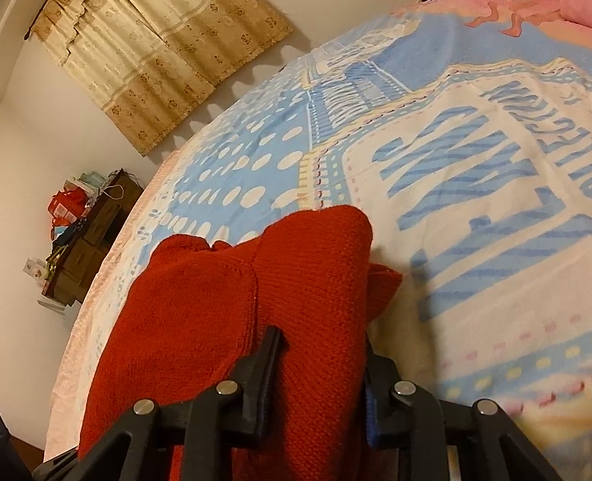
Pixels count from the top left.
depth diff the spot at x=153, y=310 - the spot at x=338, y=335:
7.5 centimeters
depth of the spot at x=163, y=253:
21.5 centimeters
distance from camera to the spot at x=218, y=208:
33.5 centimeters
the spot at x=169, y=102 or the spot at x=405, y=130 farther away:
The spot at x=169, y=102
estimated depth of the spot at x=482, y=385:
7.9 centimeters
the spot at x=153, y=310 ↔ the spot at x=482, y=385 distance:
18.8 centimeters
